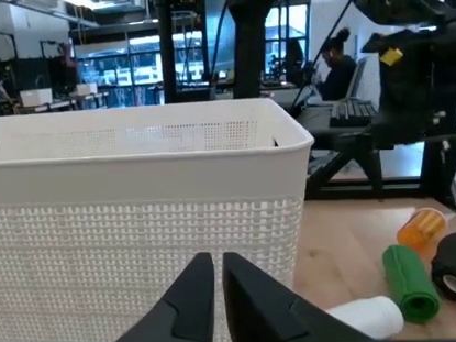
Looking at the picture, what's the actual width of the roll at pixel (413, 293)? 4.1 cm wide.
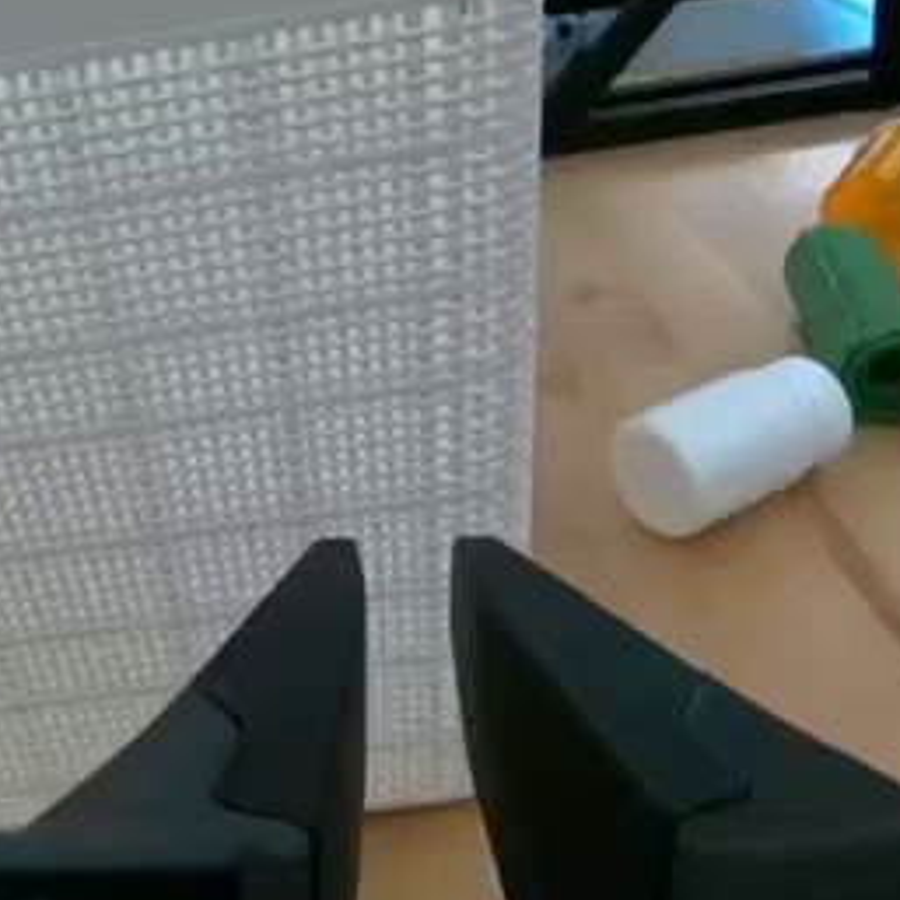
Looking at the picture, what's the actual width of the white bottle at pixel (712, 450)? 3.7 cm wide.
